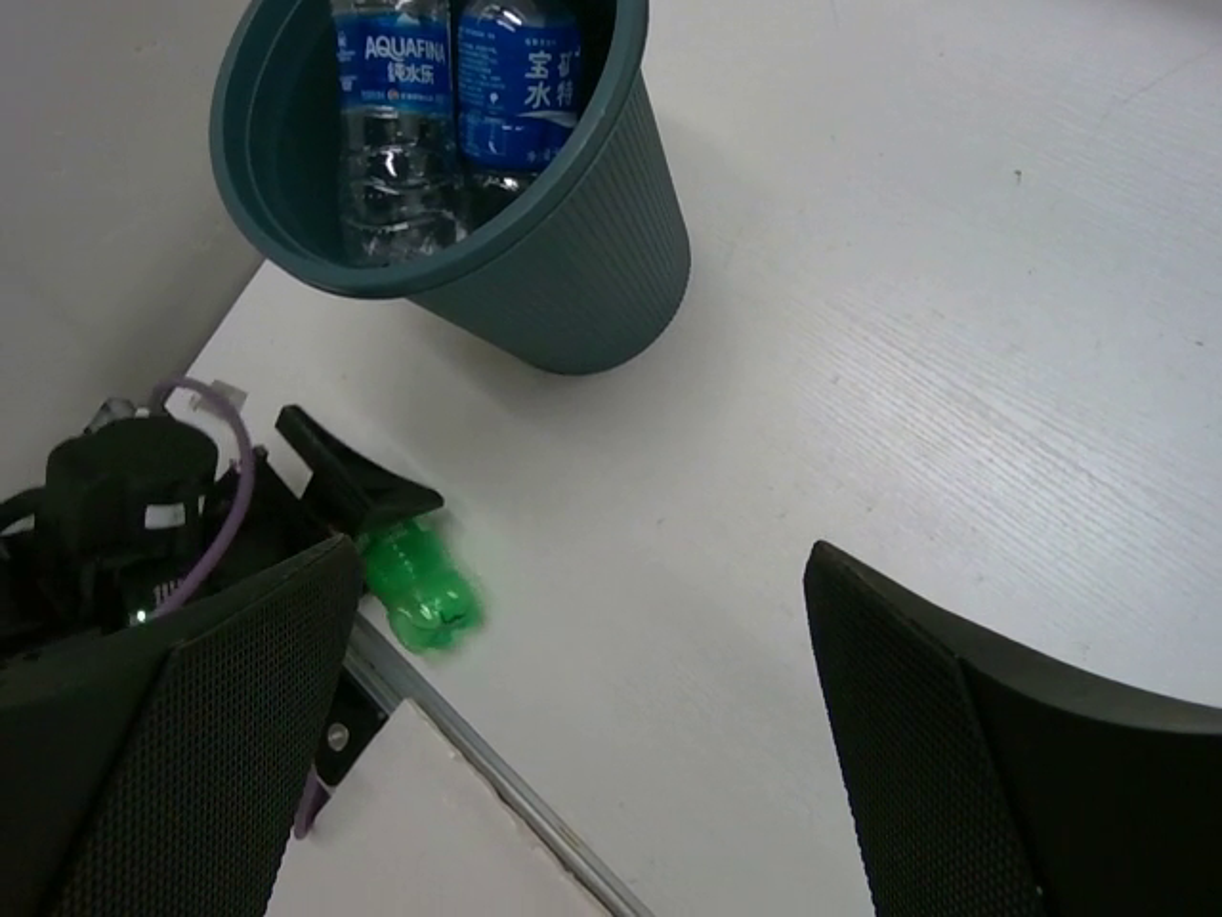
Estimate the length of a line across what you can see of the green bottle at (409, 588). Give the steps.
Actual size ~ 5.5 cm
Opposite edges: (384, 603), (452, 565)
Apparent size = sqrt((452 - 384)**2 + (603 - 565)**2) = 78 px
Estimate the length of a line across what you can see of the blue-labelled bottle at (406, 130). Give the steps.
Actual size ~ 5.7 cm
Opposite edges: (342, 133), (455, 128)
Apparent size = sqrt((455 - 342)**2 + (133 - 128)**2) = 113 px
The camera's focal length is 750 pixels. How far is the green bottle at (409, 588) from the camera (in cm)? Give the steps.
Depth = focal length * actual size / apparent size = 750 * 5.5 / 78 = 52.9 cm
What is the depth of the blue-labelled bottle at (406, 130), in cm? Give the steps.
Depth = focal length * actual size / apparent size = 750 * 5.7 / 113 = 37.8 cm
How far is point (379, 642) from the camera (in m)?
0.58
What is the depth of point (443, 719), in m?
0.55
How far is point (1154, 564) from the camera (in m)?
0.43
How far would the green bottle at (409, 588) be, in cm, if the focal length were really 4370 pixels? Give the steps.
Depth = focal length * actual size / apparent size = 4370 * 5.5 / 78 = 308.1 cm
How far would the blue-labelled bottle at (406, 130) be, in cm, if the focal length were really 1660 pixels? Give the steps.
Depth = focal length * actual size / apparent size = 1660 * 5.7 / 113 = 83.7 cm
